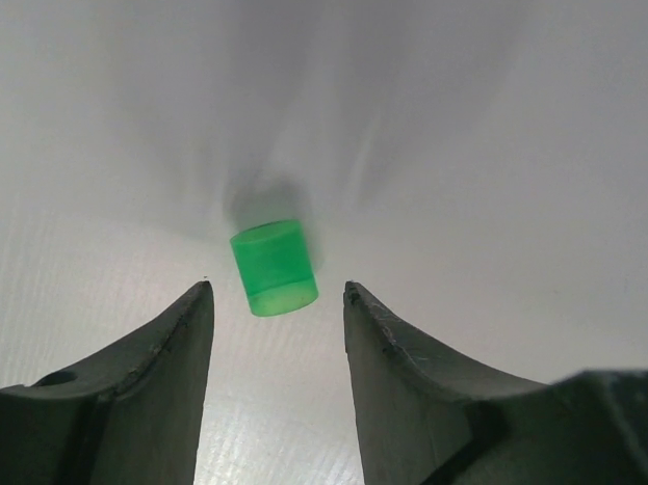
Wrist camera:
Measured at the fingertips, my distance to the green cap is 1.6 cm.
